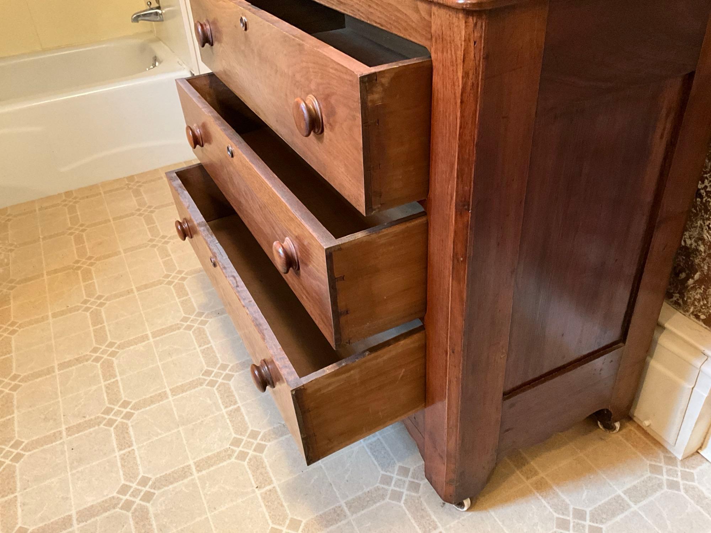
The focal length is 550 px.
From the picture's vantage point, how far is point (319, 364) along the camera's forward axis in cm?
89

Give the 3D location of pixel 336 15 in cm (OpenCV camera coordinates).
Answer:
(-3, -45, 98)

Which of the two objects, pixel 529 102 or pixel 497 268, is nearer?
pixel 529 102

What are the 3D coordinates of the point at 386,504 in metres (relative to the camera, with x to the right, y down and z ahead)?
(0.05, 0.39, 0.89)

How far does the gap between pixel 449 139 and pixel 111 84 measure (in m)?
1.61

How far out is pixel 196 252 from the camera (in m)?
1.20

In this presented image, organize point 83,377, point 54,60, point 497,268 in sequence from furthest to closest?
point 54,60 > point 83,377 > point 497,268

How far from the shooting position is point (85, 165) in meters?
1.83

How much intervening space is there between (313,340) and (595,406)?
487 millimetres

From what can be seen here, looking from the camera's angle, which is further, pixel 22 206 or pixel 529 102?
pixel 22 206

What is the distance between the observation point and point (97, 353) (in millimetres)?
1211

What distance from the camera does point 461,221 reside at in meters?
0.58

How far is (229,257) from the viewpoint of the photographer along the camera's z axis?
3.69 feet

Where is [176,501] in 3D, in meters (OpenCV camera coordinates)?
(-0.30, 0.39, 0.91)

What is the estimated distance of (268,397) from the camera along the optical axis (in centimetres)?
109

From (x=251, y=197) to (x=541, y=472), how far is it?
2.16ft

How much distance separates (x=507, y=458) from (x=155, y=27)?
210 cm

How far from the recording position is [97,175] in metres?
1.86

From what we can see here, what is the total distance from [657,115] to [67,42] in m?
2.25

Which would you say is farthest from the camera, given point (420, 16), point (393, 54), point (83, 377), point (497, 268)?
point (83, 377)

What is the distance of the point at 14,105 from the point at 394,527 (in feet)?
5.39

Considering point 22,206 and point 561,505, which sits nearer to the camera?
point 561,505

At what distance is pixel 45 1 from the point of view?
2.07 m
